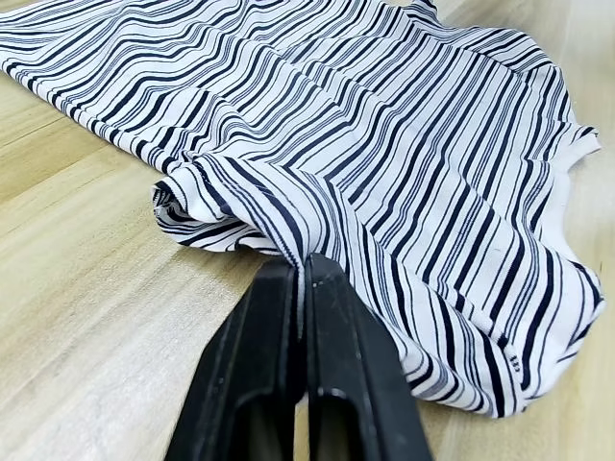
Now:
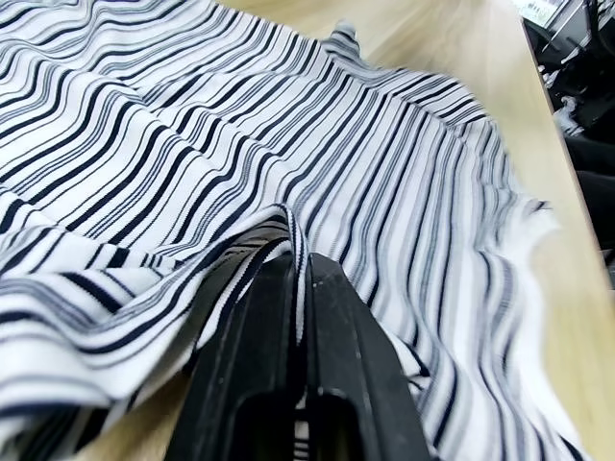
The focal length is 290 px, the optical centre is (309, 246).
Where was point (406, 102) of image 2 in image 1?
[477, 53]
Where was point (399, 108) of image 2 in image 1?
[470, 58]
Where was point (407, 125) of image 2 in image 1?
[477, 71]
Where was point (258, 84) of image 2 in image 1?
[355, 44]
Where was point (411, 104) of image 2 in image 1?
[481, 54]
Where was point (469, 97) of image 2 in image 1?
[536, 46]
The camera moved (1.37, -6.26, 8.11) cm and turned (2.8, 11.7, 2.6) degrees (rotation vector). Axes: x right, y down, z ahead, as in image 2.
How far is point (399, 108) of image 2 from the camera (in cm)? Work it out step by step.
In image 1: (470, 58)
Lens distortion: small
With the camera's turn undone = (470, 58) rotated by (-2.8, -11.7, -2.6) degrees = (389, 86)
Disparity in y = 86 - 108 = -22 px
Pixels from centre = 86 - 246 = -160 px
Depth = (focal length · move down - pixels from centre · move ahead) / disparity = (290 · (-6.26) - (-160) · 8.11) / (-22) = (-1815.4 - (-1297.6)) / (-22) = -517.8 / (-22) = 23.5 cm
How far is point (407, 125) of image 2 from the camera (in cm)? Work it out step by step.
In image 1: (477, 71)
Lens distortion: small
With the camera's turn undone = (477, 71) rotated by (-2.8, -11.7, -2.6) degrees = (396, 98)
Disparity in y = 98 - 125 = -27 px
Pixels from centre = 98 - 246 = -148 px
Depth = (focal length · move down - pixels from centre · move ahead) / disparity = (290 · (-6.26) - (-148) · 8.11) / (-27) = (-1815.4 - (-1200.28)) / (-27) = -615.12 / (-27) = 22.8 cm
